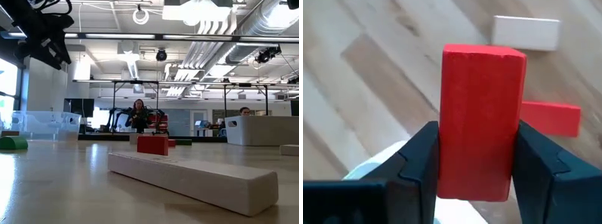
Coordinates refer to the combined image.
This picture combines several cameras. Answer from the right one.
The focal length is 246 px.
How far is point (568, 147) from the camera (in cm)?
25.9
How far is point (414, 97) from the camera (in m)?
0.28
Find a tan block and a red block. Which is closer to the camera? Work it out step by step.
Tan block: pixel (526, 31), depth: about 24.1 cm
Red block: pixel (480, 122), depth: about 8.9 cm
Comparison: 8.9 < 24.1
Closer: red block
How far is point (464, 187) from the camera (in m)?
0.09
